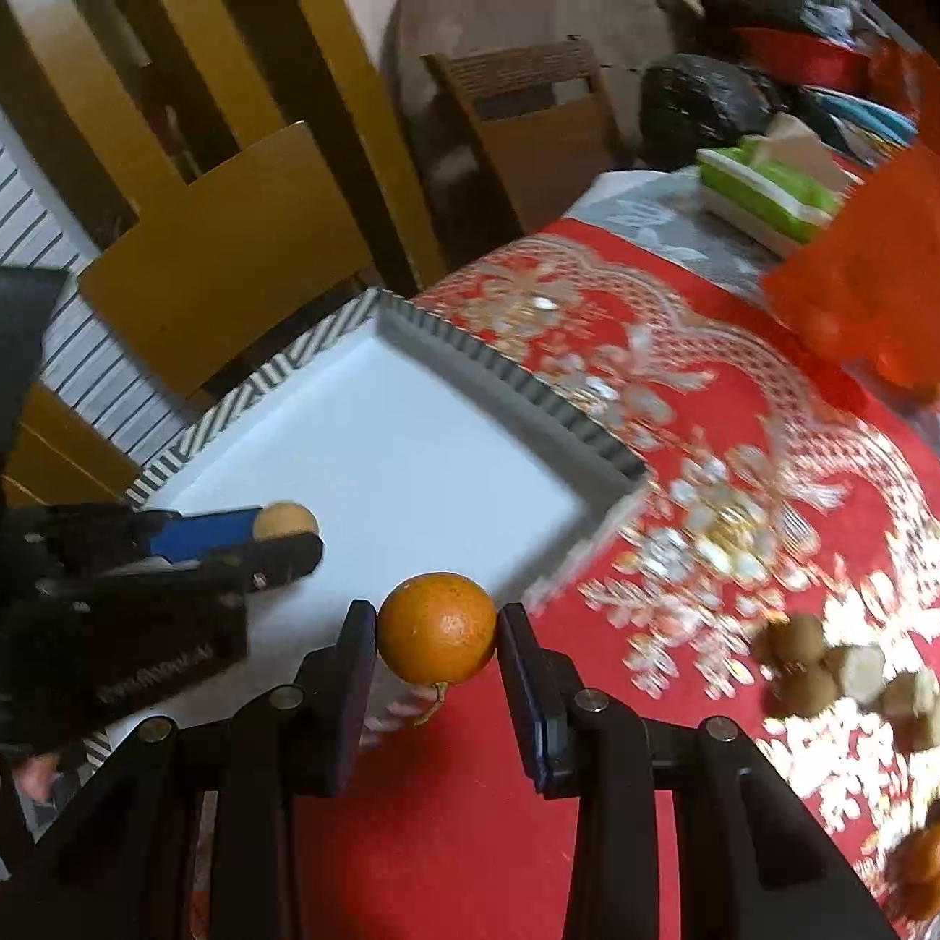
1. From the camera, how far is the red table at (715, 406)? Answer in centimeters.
approx. 21.0cm
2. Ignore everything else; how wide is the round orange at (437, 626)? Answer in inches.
approx. 1.3in
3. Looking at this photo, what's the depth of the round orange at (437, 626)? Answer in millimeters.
approx. 106mm
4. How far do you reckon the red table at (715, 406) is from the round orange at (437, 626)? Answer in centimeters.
approx. 20.7cm
